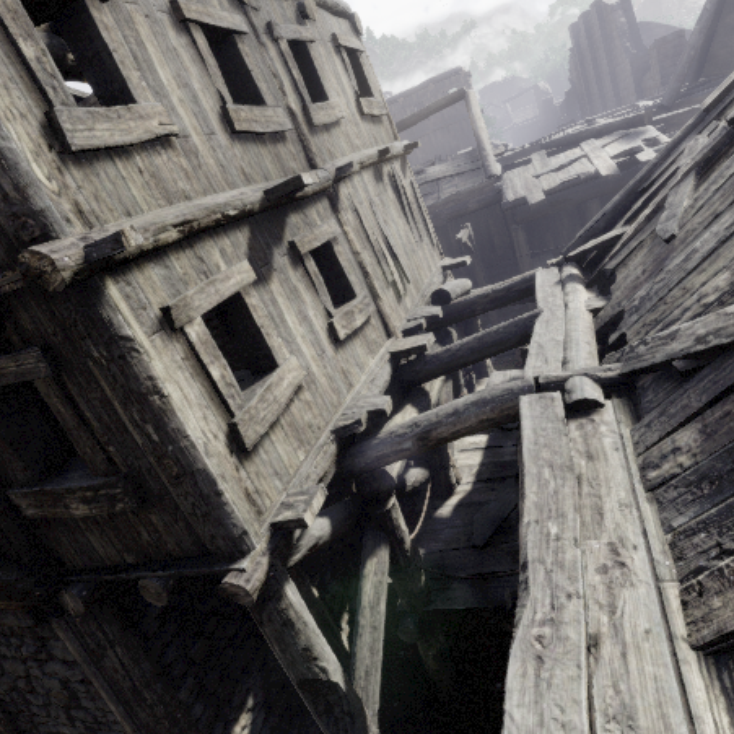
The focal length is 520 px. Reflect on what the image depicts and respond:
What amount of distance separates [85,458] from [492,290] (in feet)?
23.2

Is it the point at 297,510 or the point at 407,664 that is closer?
the point at 297,510

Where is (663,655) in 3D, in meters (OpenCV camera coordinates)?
(1.48, 1.43, 2.55)

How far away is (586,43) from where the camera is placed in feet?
117

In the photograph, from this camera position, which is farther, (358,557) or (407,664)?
(358,557)

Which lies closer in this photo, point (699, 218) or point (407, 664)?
point (699, 218)

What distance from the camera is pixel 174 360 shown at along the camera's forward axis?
436 centimetres

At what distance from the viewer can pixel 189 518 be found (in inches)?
178

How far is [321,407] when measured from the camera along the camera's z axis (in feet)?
20.0

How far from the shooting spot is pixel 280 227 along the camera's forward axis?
6.37m

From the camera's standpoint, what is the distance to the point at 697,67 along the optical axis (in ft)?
68.6

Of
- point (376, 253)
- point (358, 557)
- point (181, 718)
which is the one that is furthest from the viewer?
point (358, 557)

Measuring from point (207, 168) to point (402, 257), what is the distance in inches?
193

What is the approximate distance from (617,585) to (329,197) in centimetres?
633

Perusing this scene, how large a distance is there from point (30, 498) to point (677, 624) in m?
5.13

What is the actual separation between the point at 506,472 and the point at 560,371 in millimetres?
4365

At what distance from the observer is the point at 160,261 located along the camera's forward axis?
4500mm

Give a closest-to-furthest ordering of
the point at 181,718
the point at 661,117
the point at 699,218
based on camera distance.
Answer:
the point at 699,218 < the point at 181,718 < the point at 661,117

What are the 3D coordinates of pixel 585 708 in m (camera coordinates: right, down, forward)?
(1.02, 1.59, 2.42)

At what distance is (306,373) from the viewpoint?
589 cm

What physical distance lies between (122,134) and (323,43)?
5840mm

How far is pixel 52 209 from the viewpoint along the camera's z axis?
12.1 feet

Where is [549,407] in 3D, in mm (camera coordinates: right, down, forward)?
(1678, 364, 4694)
